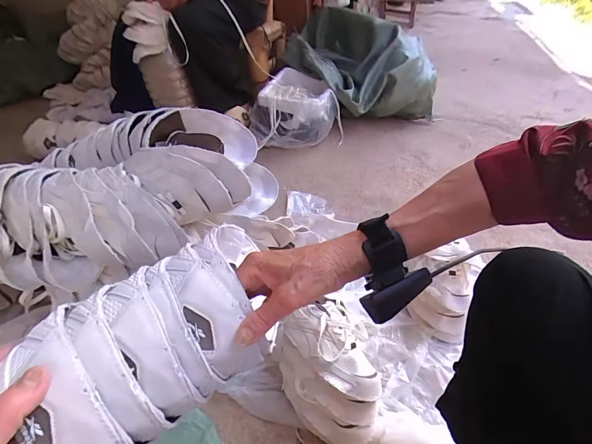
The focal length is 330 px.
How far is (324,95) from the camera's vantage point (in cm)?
120.9

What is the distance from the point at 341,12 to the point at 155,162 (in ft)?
3.480

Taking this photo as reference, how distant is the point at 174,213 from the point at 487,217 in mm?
403

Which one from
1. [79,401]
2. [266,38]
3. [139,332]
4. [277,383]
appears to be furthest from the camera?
[266,38]

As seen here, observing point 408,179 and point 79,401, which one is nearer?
point 79,401

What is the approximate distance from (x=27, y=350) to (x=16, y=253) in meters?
0.320

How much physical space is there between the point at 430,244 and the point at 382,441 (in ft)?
1.308

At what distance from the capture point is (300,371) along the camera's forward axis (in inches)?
21.82

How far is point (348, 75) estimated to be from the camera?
4.609ft

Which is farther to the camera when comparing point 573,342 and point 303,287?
point 573,342

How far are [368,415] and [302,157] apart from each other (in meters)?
0.880

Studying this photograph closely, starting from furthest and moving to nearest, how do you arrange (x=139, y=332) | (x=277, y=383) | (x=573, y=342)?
1. (x=277, y=383)
2. (x=573, y=342)
3. (x=139, y=332)

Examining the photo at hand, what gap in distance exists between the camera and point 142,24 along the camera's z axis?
105.6cm

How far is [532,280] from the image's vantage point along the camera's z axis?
0.405m

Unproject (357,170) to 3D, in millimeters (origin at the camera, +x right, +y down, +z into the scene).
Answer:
(218, -183, 1156)

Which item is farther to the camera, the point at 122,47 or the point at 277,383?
the point at 122,47

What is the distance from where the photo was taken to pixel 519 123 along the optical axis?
1562 mm

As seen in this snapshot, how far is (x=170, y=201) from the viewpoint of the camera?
0.486m

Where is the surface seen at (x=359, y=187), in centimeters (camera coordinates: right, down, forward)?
(21.1, -11.5, 108.3)

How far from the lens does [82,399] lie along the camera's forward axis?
230mm

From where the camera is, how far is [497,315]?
0.418 meters

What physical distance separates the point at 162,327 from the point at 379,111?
128.5 centimetres

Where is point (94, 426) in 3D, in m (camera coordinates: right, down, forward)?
(-0.142, 0.145, 0.232)
